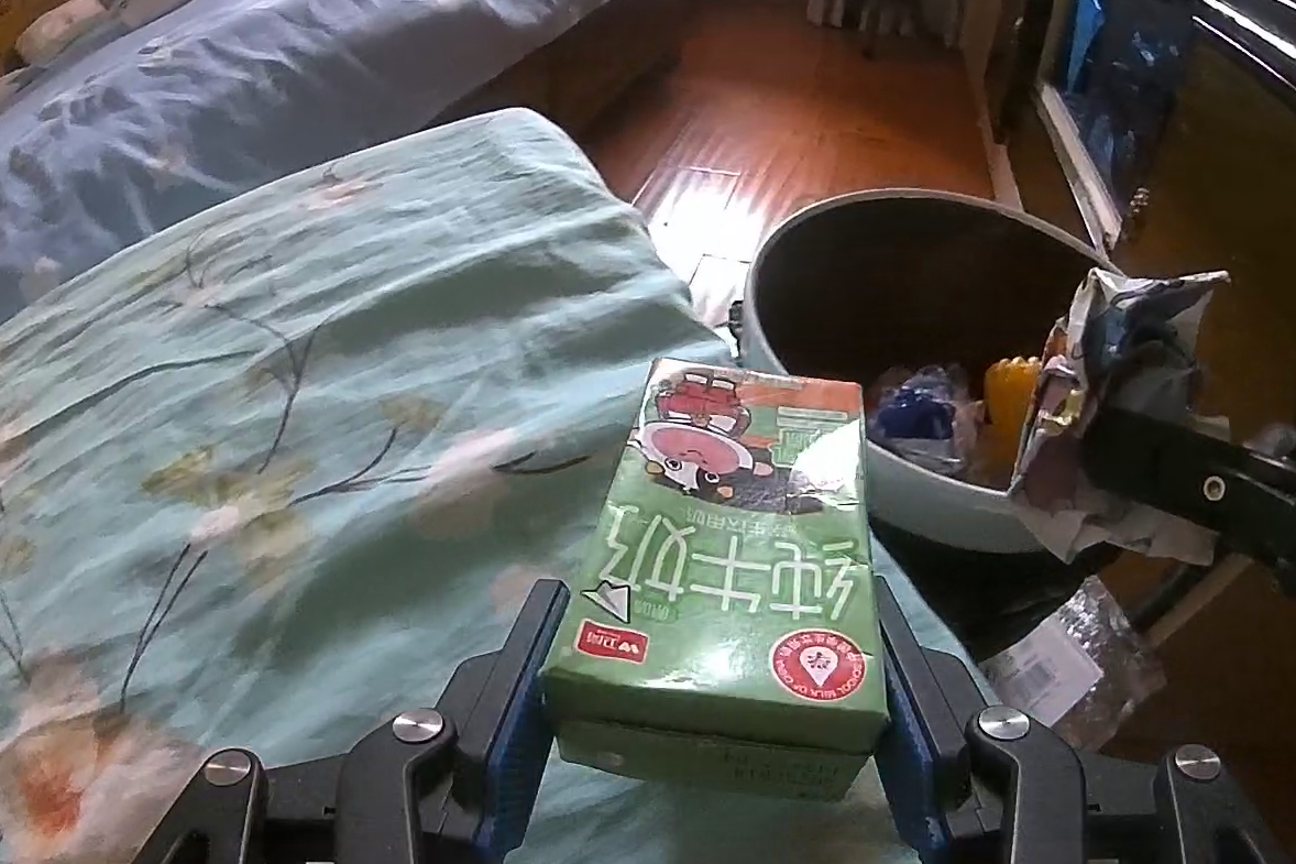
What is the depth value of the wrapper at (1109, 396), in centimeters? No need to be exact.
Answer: 13
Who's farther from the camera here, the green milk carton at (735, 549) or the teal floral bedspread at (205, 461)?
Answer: teal floral bedspread
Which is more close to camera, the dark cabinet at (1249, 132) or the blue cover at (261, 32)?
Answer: dark cabinet
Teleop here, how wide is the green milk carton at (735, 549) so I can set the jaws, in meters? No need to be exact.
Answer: 0.04
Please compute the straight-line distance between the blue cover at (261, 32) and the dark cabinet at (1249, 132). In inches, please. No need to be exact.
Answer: 33
